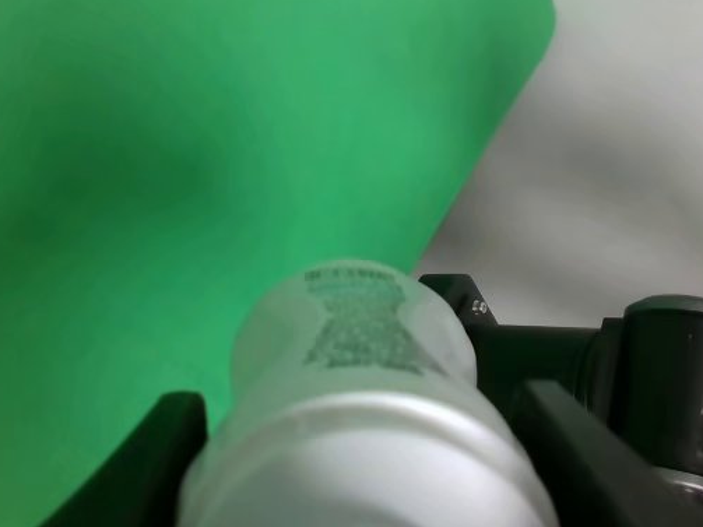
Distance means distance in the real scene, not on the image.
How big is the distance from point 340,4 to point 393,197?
11.1 centimetres

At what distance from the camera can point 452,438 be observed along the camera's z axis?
0.284 ft

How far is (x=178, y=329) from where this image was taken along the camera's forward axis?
0.364 metres

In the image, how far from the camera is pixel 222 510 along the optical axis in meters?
0.086

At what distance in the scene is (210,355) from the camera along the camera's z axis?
0.379 m

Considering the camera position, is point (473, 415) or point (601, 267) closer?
point (473, 415)

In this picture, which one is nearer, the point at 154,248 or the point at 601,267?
the point at 154,248

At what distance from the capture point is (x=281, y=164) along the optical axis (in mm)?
403

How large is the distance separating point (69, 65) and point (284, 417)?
26.3 cm

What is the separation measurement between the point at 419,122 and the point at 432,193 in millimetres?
45

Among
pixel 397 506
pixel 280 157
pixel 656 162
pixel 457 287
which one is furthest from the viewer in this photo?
pixel 656 162

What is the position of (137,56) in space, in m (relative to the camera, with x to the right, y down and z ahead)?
(-0.085, -0.083, 0.336)

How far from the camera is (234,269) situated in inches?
15.21

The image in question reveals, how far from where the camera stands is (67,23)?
1.023 feet

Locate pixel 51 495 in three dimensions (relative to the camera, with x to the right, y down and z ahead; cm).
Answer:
(-11.5, 8.9, 32.5)

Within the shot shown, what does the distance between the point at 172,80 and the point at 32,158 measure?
0.071 meters

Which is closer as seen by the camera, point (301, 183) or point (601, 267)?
point (301, 183)

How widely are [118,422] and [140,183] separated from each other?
0.098 meters

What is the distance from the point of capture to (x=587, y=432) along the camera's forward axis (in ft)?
0.348

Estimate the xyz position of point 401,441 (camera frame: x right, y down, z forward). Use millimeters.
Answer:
(5, 18, 85)

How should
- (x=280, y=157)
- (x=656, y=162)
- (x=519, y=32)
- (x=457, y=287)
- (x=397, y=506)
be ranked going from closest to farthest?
(x=397, y=506), (x=280, y=157), (x=457, y=287), (x=519, y=32), (x=656, y=162)

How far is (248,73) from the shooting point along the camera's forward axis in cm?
38.1

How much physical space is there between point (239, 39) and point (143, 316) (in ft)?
0.426
